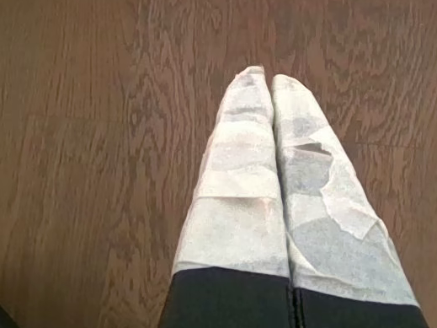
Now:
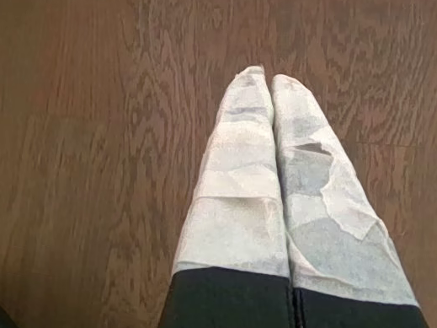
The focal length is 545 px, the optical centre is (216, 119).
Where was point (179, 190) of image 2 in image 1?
[179, 191]
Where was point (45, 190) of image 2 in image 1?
[44, 191]
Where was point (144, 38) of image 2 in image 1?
[143, 39]
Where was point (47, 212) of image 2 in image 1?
[47, 212]
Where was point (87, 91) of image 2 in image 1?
[87, 92]
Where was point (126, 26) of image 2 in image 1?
[126, 27]
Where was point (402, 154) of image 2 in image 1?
[401, 155]
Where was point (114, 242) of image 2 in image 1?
[114, 242]
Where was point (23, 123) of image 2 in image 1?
[22, 123]
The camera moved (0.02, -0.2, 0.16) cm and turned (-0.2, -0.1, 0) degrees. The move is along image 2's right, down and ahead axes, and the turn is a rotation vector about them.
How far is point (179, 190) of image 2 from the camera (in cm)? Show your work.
Same point in image 1: (179, 191)
Lens distortion: small
With the camera's turn undone = (179, 191) rotated by (0.2, 0.1, 0) degrees = (180, 189)
Shift in x = 180 - 179 = 1 px, too small to triangulate
Depth ~ 67.8 cm
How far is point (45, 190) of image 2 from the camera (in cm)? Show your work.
Same point in image 1: (44, 191)
Lens distortion: small
With the camera's turn undone = (44, 191) rotated by (0.2, 0.1, 0) degrees = (45, 189)
Shift in y = 189 - 190 = -1 px, too small to triangulate
Depth ~ 67.5 cm
